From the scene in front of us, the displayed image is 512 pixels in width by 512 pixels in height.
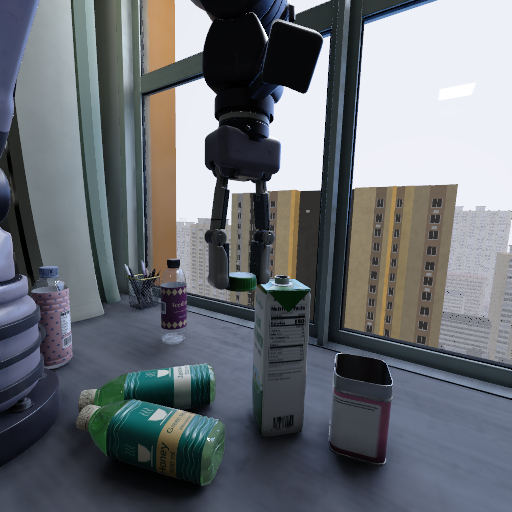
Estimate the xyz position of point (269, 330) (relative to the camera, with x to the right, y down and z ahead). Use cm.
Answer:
(1.9, 10.3, 37.2)

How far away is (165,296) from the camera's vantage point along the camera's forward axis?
0.654 m

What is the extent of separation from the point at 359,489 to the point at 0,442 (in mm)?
443

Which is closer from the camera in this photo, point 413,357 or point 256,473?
point 256,473

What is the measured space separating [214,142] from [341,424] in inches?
14.95

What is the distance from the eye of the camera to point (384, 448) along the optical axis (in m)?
0.350

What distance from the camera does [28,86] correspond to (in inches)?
25.57

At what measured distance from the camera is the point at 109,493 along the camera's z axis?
30.7 cm

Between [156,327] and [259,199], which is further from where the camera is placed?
[156,327]

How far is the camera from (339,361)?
16.61 inches

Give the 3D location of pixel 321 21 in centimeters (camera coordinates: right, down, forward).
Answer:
(15.9, -56.9, 65.1)

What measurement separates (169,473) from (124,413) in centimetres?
9.3

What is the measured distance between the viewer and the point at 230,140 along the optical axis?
0.186 m

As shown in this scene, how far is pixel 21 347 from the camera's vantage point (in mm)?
368

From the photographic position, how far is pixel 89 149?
0.867 meters

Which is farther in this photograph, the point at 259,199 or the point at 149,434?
the point at 149,434

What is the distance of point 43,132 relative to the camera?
681 millimetres

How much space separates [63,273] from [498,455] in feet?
3.239

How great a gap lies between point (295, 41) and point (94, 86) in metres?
1.024

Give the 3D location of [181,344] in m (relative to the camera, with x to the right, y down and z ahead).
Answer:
(-0.188, 0.224, 0.678)

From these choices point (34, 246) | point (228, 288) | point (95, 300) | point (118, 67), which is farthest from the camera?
point (118, 67)

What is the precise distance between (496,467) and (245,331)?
546 mm

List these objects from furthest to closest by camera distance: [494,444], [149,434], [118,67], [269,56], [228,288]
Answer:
[118,67] > [494,444] > [149,434] > [228,288] > [269,56]
